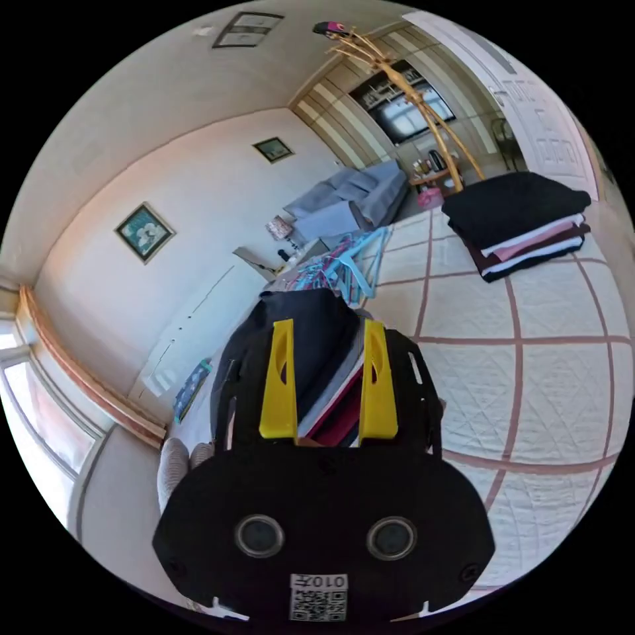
Q: distance between the spot at pixel 277,164 and the spot at pixel 200,208? Measure in feet. Round it.
4
Q: distance between the spot at pixel 458,386 and the spot at pixel 267,439? Measure in feet. Round it.
1
Q: distance between the spot at pixel 231,300 and the spot at pixel 171,371? Measure in feet. Round it.
3
the camera and the spot at pixel 231,300 less than 3 ft apart?
no
Estimate depth: the spot at pixel 319,219. Measure in feet. Round it.
6
The spot at pixel 267,439: less than 0.09 ft from camera?
no
Compare the depth of the spot at pixel 458,386 and the spot at pixel 200,208. Which is farther?
spot at pixel 200,208
